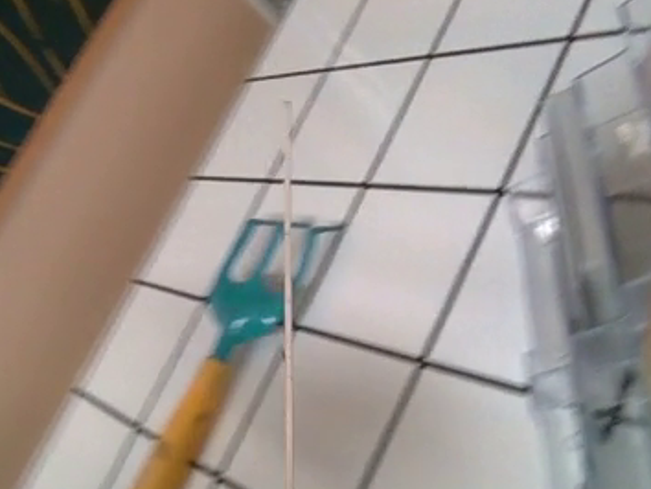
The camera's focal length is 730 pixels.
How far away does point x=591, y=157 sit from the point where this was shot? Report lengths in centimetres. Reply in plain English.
In camera coordinates, point x=591, y=157 has a depth of 26.8 cm.
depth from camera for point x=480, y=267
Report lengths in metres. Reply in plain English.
In camera coordinates, point x=480, y=267 has a depth of 0.374 m.
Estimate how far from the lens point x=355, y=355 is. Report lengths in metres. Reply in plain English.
Point x=355, y=355 lies at roughly 0.394 m from the camera.
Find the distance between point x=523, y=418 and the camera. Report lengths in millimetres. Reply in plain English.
The estimated depth of point x=523, y=418 from the camera is 314 mm.
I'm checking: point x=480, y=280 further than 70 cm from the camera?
No.
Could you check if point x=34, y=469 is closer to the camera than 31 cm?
No.
